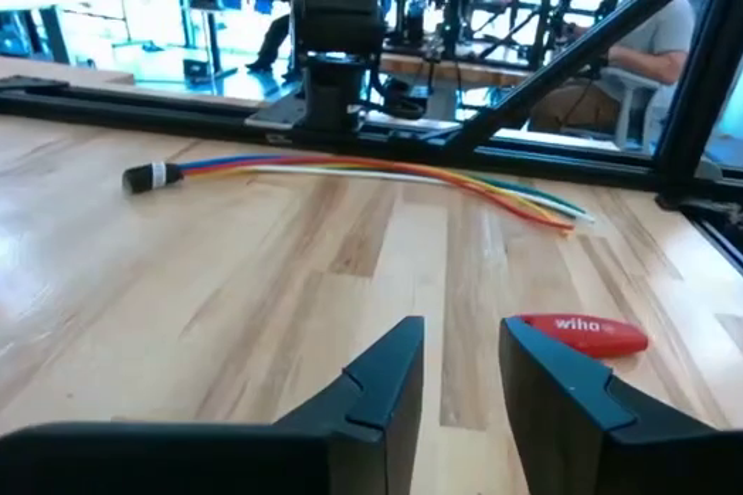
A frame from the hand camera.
How far do the fingertips need to slide left or right to match up with the red-handled screwdriver seen at (x=580, y=334)? In cm, please.
That's 7.4 cm right.
how far do the fingers have to go forward to get to the red-handled screwdriver seen at (x=580, y=334)
In cm, please.
12.0 cm ahead.
